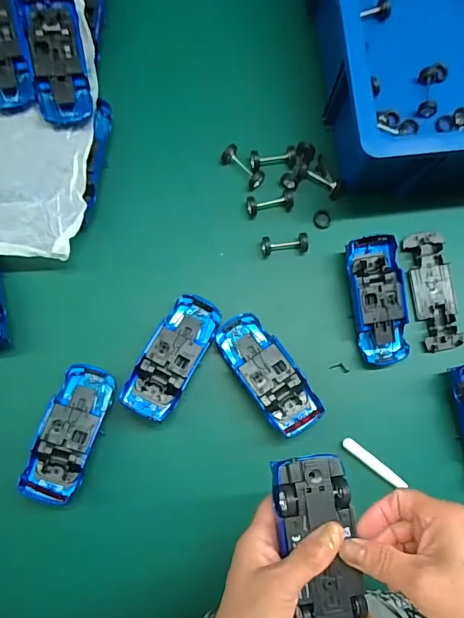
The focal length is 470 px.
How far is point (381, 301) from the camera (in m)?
0.463
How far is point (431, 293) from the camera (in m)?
0.489
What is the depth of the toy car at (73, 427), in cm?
45.3
